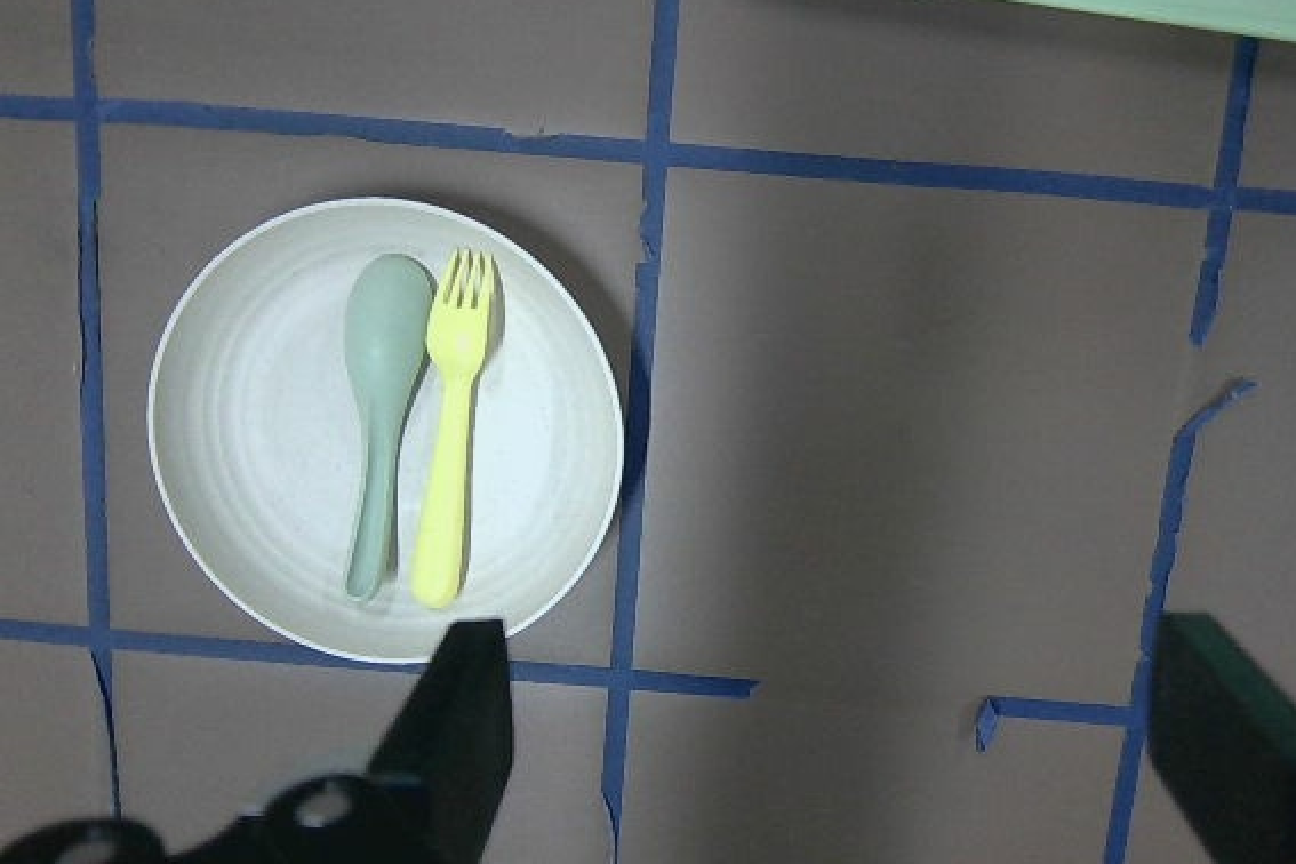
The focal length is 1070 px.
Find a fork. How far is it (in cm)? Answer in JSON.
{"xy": [460, 318], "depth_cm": 44.3}
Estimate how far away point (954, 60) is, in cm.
43.9
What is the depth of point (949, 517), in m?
0.478
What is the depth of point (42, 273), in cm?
45.9
